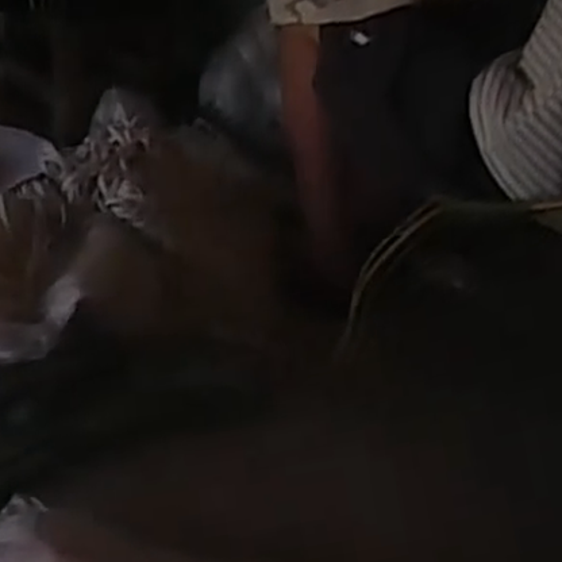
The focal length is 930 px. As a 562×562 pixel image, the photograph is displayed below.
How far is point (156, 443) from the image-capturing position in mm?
1308

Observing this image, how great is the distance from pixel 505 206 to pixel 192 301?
0.43 meters

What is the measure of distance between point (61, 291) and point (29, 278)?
73 mm

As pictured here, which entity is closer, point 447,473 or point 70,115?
point 447,473

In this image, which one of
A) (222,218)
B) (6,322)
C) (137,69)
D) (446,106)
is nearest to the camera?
(6,322)

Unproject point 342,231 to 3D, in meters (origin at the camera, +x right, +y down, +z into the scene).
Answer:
(0.094, -0.076, 1.477)

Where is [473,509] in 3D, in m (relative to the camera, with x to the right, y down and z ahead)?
(0.249, 0.299, 1.222)

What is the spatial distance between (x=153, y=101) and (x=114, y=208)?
0.63m

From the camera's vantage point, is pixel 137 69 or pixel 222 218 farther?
pixel 137 69

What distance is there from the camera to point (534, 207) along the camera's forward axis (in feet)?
3.85

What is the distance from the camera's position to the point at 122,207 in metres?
1.36

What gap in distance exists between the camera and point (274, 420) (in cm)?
133.0

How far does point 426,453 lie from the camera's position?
1.27 m

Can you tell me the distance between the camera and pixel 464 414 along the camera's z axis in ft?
4.09

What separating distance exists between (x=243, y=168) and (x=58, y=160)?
0.45 meters

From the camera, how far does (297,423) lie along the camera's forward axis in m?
1.32

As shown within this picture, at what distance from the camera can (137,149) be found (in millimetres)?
1489

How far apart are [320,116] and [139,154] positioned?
0.964 feet

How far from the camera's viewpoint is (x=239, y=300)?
1385mm

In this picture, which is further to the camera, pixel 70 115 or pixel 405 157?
pixel 70 115

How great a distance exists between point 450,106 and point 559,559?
1.886 ft

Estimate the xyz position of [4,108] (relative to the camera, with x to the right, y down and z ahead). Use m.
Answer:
(-0.575, -0.359, 1.909)

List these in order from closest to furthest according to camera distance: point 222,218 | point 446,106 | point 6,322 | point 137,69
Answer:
point 6,322, point 446,106, point 222,218, point 137,69
